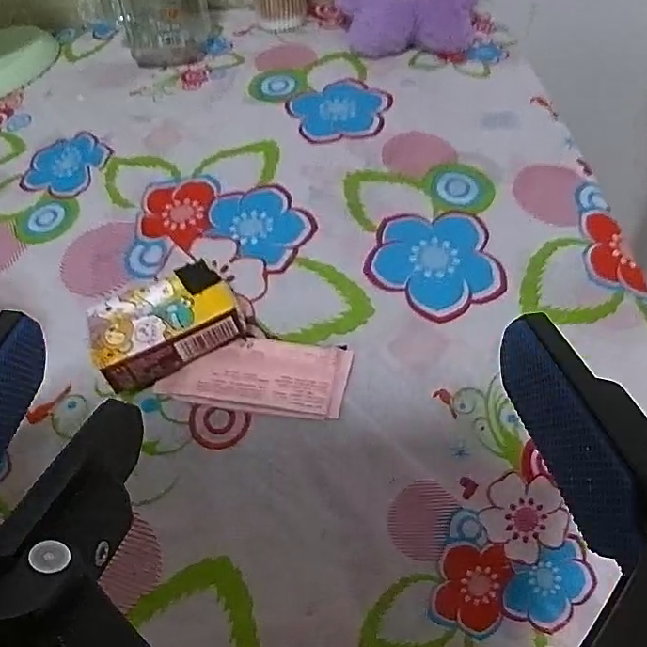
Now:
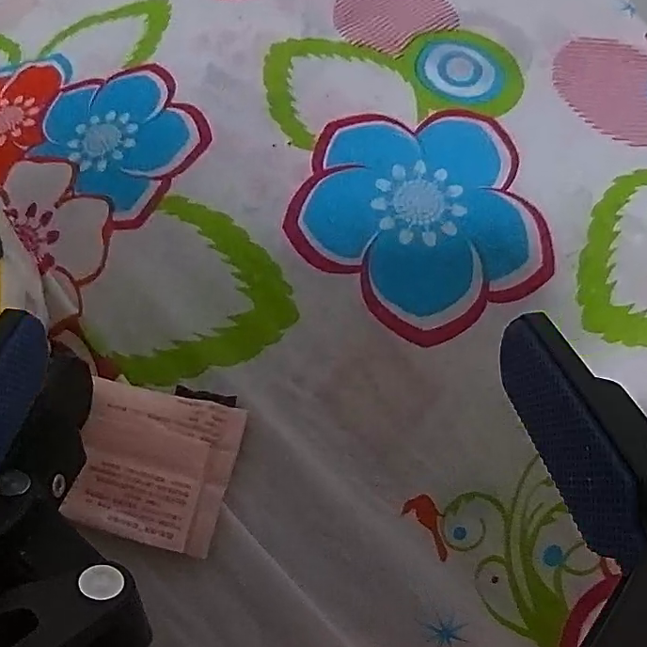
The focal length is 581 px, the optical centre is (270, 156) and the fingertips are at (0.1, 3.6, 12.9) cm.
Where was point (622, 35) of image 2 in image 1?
[560, 161]
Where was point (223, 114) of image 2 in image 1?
[323, 214]
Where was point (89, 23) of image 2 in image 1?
[224, 155]
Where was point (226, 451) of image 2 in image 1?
[343, 368]
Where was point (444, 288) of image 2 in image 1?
[448, 297]
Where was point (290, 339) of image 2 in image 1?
[371, 322]
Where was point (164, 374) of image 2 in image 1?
[307, 339]
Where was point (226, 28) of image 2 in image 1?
[317, 163]
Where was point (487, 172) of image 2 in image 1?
[471, 242]
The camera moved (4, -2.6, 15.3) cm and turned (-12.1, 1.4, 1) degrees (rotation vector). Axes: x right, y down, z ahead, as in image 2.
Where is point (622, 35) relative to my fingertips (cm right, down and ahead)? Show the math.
In image 1: (560, 161)
Lens distortion: too large to triangulate
Depth ≈ 21.7 cm
Right of the camera ≈ 15.4 cm
Down from the camera ≈ -5.3 cm
From the fingertips = (right, down, depth) − fingertips = (15.4, -5.3, 21.7) − (0.1, 3.6, 12.9) = (15.3, -8.9, 8.8) cm
If I closed now, would that point be between the fingertips? no
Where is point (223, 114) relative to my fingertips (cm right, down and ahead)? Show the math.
In image 1: (323, 214)
Lens distortion: small
Without the rotation = (323, 214) rotated by (12.1, -1.4, -1) degrees = (309, 90)
Disparity in x = 309 − 223 = 86 px
Pixels from centre = 309 − 270 = 39 px
Depth = (focal length × move right − pixels from centre × move ahead) ÷ disparity = (581 × 4 − 39 × 15.3) ÷ 86 = (2324 − 596.7) ÷ 86 = 1727.3 ÷ 86 = 20.1 cm
Right of the camera = (x − centre x) × depth ÷ focal length = (223 − 270) × 20.1 ÷ 581 = -1.6 cm
Down from the camera = (y − centre y) × depth ÷ focal length = (114 − 156) × 20.1 ÷ 581 = -1.5 cm
From the fingertips = (right, down, depth) − fingertips = (-1.6, -1.5, 20.1) − (0.1, 3.6, 12.9) = (-1.7, -5.1, 7.2) cm
If I closed now, would that point be between the fingertips? no
